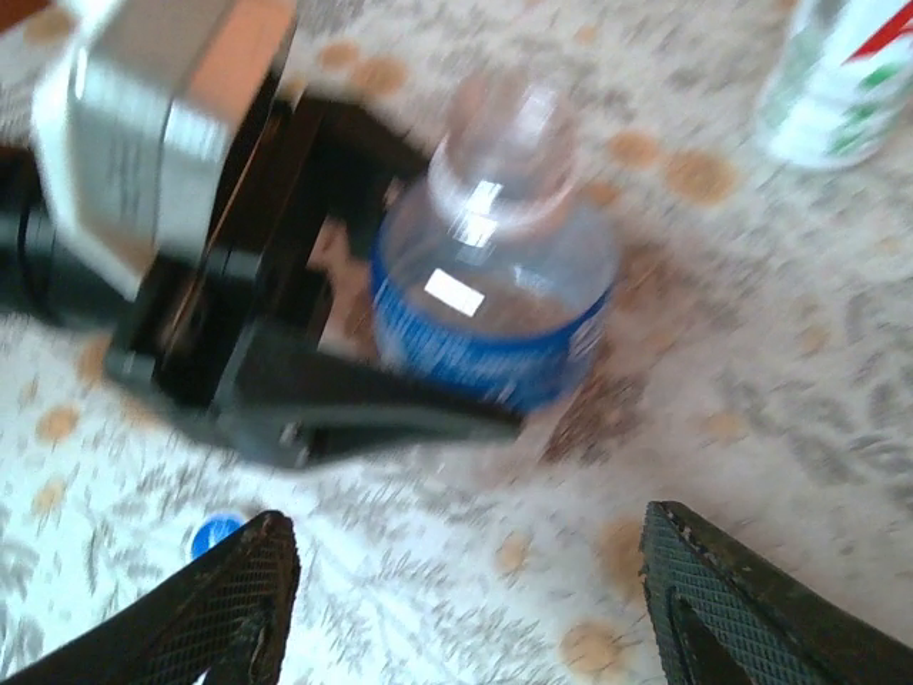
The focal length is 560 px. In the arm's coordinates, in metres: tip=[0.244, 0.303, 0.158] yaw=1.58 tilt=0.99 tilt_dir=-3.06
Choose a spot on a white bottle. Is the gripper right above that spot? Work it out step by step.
White bottle: at (835, 96)
Spot straight below the gripper: (506, 606)
Gap right in the picture ~ 0.162 m
Gap up in the picture ~ 0.203 m
Picture right, in the arm's axes = (cos(yaw), sin(yaw)) = (cos(1.58), sin(1.58)) = (-0.009, 1.000)
Picture up, in the arm's axes = (-sin(yaw), cos(yaw)) = (-1.000, -0.009)
Move = gap right * picture right + gap up * picture up = 0.162 * (-0.009, 1.000) + 0.203 * (-1.000, -0.009) = (-0.204, 0.160) m
Target = tip + move = (0.244, 0.303) + (-0.204, 0.160) = (0.040, 0.463) m
Distance to move = sqrt((-0.204)**2 + 0.160**2) = 0.259 m
Lined up (within 0.02 m)? 0.259 >= 0.02, so no
